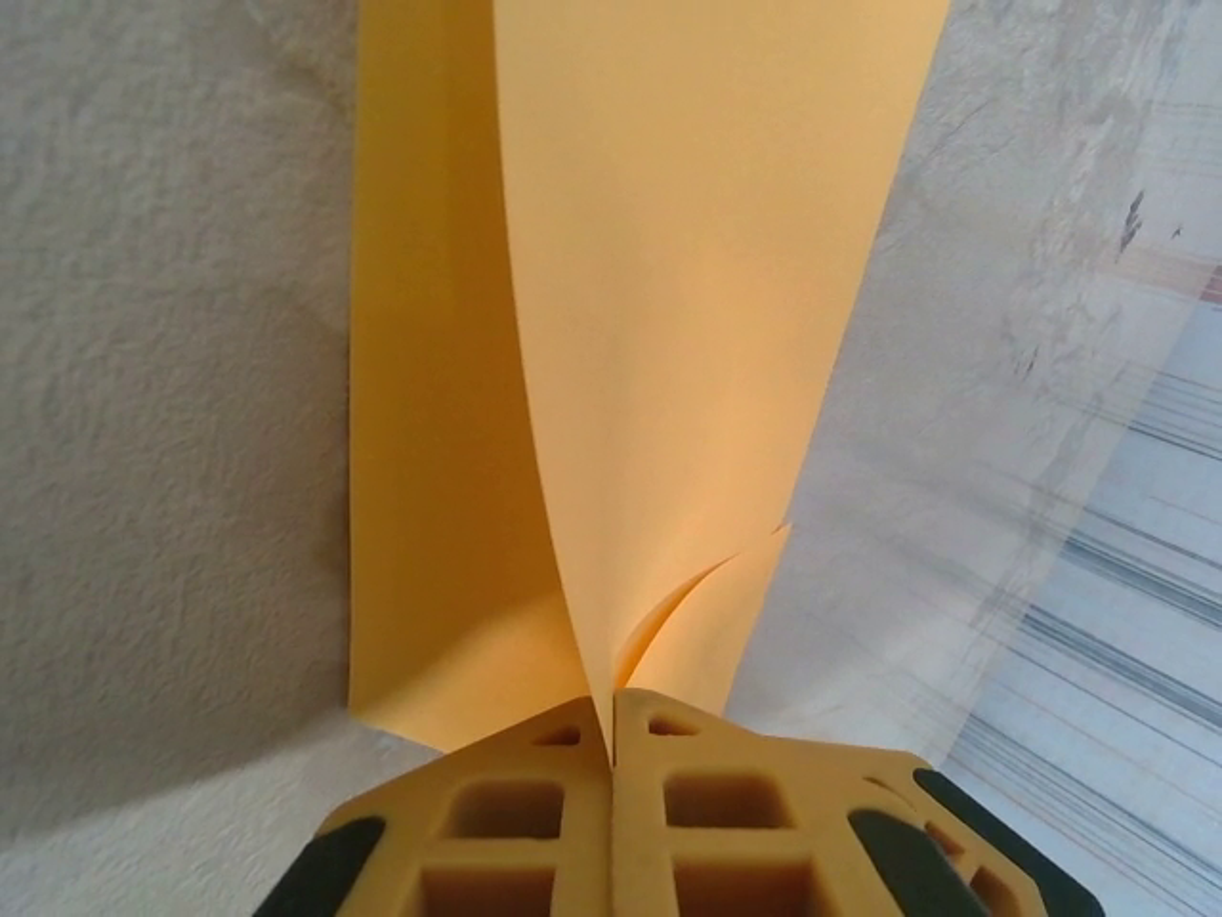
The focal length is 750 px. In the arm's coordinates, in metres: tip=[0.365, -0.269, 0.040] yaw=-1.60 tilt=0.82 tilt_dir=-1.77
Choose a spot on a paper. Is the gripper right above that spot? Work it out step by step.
Paper: pixel (621, 199)
Spot straight below the gripper: (520, 652)
Offset right in the image ~ 0.019 m
Offset up in the image ~ 0.059 m
Image right, in the arm's axes = (cos(yaw), sin(yaw)) = (cos(-1.60), sin(-1.60)) = (-0.029, -1.000)
Image up, in the arm's axes = (-sin(yaw), cos(yaw)) = (1.000, -0.029)
Move = offset right * image right + offset up * image up = 0.019 * (-0.029, -1.000) + 0.059 * (1.000, -0.029) = (0.058, -0.021) m
Goal = tip + move = (0.365, -0.269) + (0.058, -0.021) = (0.423, -0.290) m
Length of the move = sqrt(0.058**2 + (-0.021)**2) = 0.062 m
Lined up (within 0.02 m)? 0.062 >= 0.02, so no
